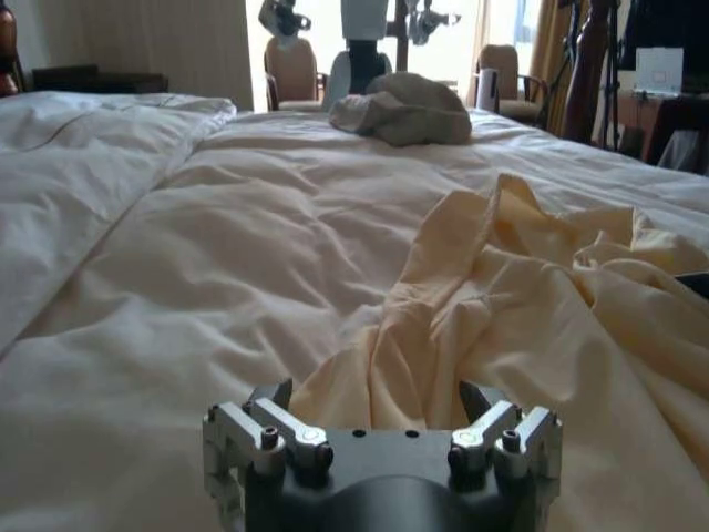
Operator: Would you say the point at (603,452) is behind the point at (320,214), depth-wise, from the camera's view?
Robot: No.
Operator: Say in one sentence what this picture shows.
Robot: A robot gripper is held over a bed with white bedding, with a crumpled pale yellow cloth in front of it and a greyish bundle of cloth farther back.
Operator: So how far away from us is the point near (520,300) in this picture, in cm?
Robot: Around 33.8 cm.
Operator: What's the 3D distance the point near (520,300) to the point at (93,320), in cm?
Robot: Around 39.8 cm.
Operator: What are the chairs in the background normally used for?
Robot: They are used for sitting on.
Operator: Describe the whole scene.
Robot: A gripper with two metal-linked fingers is at the bottom of the view, above a bed covered in wrinkled white bedding. A rumpled pale yellow cloth lies on the right side of the bed, and a bundled greyish cloth sits near the far edge. Behind the bed are two chairs, part of another robot and bright windows with curtains.
